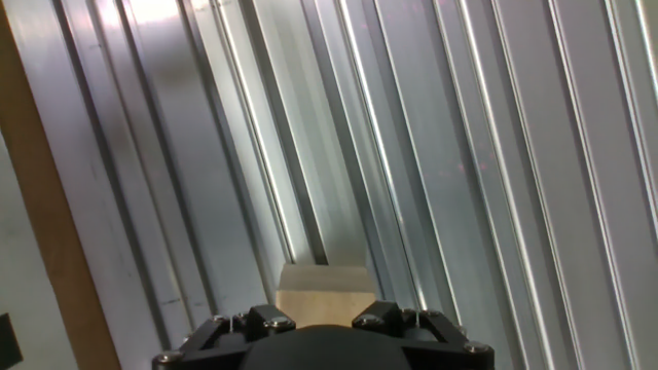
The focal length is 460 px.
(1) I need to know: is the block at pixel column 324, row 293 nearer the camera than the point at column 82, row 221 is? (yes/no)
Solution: yes
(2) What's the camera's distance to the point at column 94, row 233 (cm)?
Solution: 32.1 cm
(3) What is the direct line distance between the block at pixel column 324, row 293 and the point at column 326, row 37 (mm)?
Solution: 169 mm
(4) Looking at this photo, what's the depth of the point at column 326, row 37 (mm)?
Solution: 316 mm
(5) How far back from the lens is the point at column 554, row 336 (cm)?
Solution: 33.7 cm
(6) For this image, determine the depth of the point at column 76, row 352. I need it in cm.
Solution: 30.2 cm
